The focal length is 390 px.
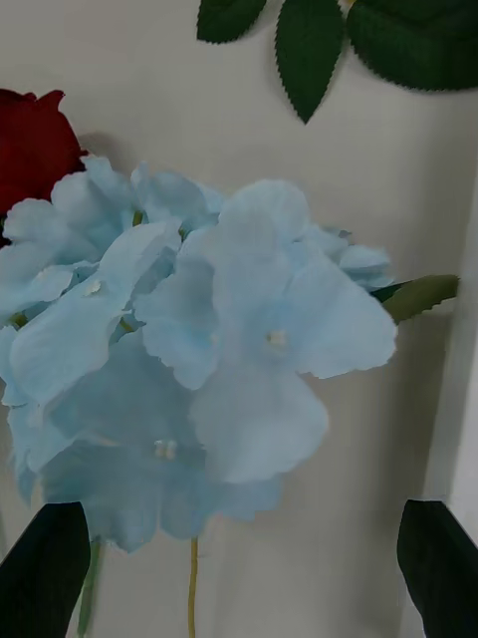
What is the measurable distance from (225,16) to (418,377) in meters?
0.205

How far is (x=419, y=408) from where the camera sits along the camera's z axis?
17.8 cm

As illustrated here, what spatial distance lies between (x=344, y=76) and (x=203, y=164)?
81 millimetres

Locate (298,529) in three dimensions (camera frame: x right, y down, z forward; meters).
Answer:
(0.032, 0.105, 0.195)

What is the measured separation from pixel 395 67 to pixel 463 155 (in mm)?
51

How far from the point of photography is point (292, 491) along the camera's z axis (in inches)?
7.70

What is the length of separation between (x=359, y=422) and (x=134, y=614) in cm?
17.3

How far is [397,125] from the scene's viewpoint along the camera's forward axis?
0.180 m

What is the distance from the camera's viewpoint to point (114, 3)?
0.227 metres

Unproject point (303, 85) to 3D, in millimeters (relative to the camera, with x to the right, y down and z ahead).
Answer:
(34, -115, 189)

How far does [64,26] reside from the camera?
0.782 feet

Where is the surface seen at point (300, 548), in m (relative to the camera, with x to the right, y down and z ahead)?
(0.033, 0.114, 0.195)

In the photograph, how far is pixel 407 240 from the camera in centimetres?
17.9

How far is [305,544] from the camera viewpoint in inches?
7.62

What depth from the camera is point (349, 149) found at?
187 mm

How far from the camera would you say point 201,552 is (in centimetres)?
21.1

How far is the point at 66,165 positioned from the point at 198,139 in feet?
0.231

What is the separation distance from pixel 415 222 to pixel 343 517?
14.4 cm
